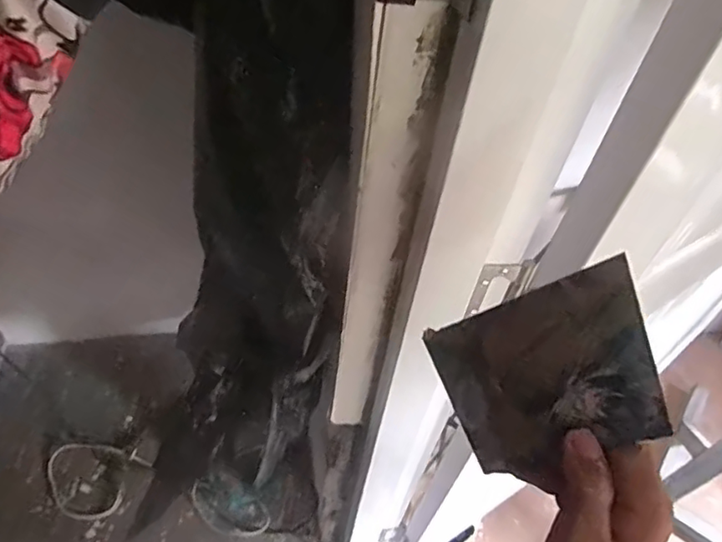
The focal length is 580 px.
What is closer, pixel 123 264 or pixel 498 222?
pixel 498 222

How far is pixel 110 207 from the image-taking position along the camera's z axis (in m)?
1.529

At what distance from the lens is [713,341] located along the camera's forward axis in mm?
2208

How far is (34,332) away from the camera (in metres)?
1.530

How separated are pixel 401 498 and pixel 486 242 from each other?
0.685 meters

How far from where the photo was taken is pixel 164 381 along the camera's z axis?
1574 mm

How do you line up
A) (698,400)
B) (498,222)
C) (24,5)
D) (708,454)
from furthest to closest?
(698,400) > (708,454) > (498,222) > (24,5)

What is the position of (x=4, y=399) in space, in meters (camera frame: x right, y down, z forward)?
(-0.923, 0.332, 1.511)

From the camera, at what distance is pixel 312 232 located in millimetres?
538

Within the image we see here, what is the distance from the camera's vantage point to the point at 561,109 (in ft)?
1.291

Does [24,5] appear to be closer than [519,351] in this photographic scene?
Yes

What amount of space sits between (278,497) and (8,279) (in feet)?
2.800

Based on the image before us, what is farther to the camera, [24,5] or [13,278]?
[13,278]

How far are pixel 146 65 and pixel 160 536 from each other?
1.094m

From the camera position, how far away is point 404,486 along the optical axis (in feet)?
3.154

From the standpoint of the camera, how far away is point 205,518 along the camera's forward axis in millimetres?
1373

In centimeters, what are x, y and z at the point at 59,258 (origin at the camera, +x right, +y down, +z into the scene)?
(-77.8, -3.3, 150.7)

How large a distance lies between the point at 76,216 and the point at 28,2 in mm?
1380

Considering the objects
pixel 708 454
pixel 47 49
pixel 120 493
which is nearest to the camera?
pixel 47 49

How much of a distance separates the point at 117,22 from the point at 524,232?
3.674ft

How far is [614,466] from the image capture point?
322mm

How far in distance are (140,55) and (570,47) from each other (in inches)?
48.42

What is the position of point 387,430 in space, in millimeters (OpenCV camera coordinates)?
(34, 207, 758)
